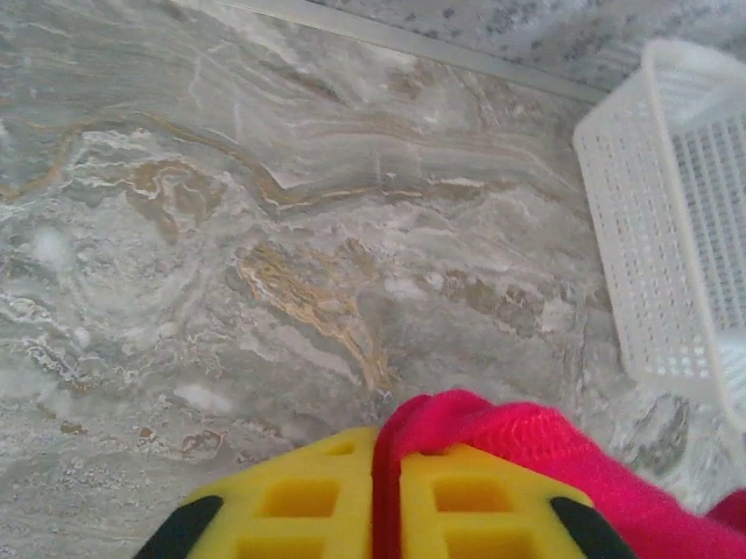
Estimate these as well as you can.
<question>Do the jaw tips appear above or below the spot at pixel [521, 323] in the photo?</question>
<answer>Below.</answer>
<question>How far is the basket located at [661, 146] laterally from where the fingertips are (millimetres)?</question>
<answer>Right by 231 millimetres.</answer>
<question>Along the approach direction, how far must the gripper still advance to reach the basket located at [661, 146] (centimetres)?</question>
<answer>About 32.4 centimetres.</answer>
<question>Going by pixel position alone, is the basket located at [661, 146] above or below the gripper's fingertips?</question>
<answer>Above.</answer>
